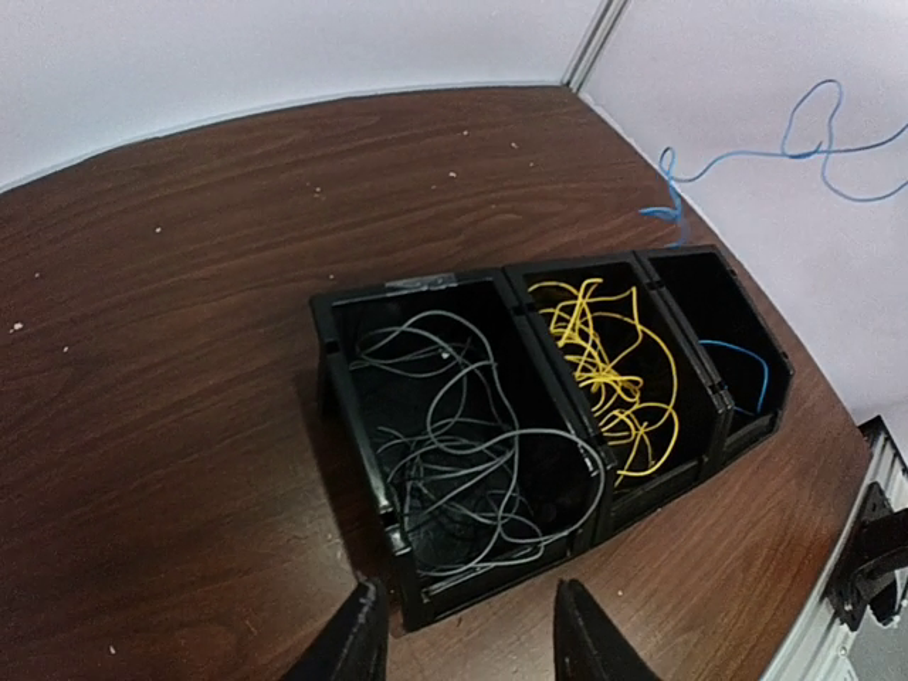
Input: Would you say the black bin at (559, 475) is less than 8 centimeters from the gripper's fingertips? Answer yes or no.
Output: No
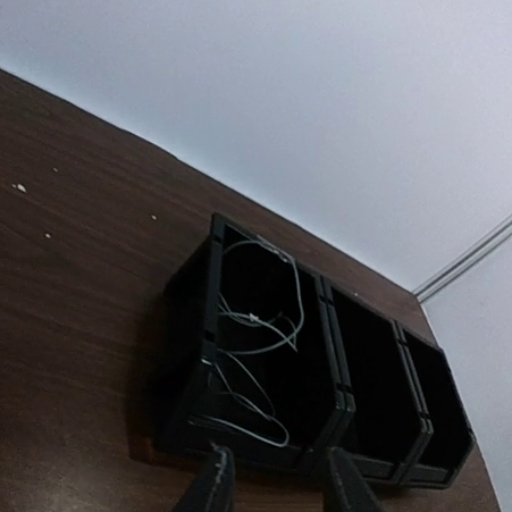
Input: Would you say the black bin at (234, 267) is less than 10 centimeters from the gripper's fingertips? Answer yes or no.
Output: No
